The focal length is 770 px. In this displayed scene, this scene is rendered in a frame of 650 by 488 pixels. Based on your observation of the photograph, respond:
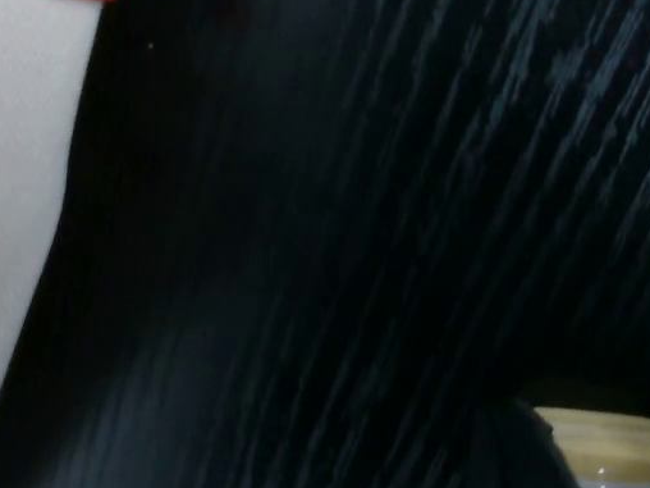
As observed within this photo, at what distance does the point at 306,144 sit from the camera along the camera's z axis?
0.118 metres

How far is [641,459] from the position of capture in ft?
0.361

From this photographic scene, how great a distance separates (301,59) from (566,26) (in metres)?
0.037

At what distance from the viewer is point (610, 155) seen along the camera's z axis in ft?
0.367

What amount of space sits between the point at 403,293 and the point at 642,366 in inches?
1.45

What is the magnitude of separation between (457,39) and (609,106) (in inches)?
0.91

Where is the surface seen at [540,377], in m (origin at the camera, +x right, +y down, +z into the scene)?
(0.033, 0.021, 0.121)

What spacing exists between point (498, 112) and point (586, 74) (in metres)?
0.012

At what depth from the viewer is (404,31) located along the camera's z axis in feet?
0.369

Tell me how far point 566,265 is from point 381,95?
3.7 cm

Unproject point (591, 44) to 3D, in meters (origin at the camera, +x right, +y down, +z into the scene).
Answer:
(0.036, -0.027, 0.109)

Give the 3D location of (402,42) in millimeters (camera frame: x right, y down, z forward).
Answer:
(11, -29, 113)

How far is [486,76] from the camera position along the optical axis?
0.367 feet

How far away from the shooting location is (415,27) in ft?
0.368

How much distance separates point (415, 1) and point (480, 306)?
46mm

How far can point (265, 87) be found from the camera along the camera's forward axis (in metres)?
0.117

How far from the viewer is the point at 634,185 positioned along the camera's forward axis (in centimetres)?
11.2

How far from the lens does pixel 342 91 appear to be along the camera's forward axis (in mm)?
116
